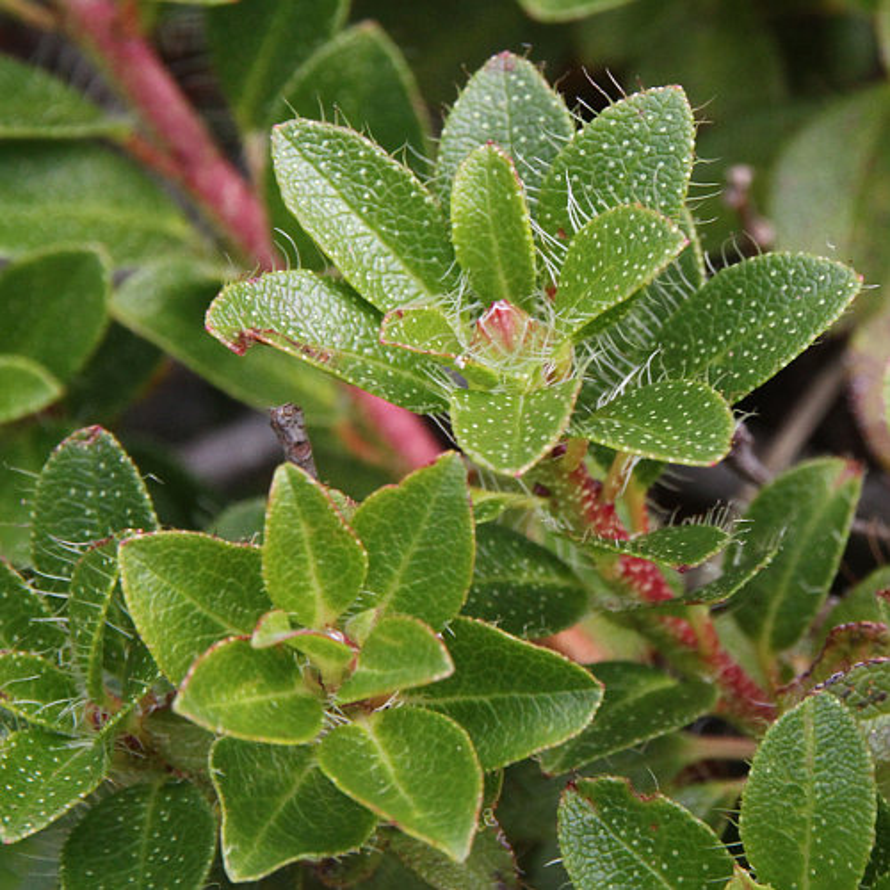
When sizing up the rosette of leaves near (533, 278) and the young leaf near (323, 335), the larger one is the rosette of leaves.
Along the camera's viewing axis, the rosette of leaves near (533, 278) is 5.5 inches out.
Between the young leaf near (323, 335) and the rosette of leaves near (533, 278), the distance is 0.6 inches.
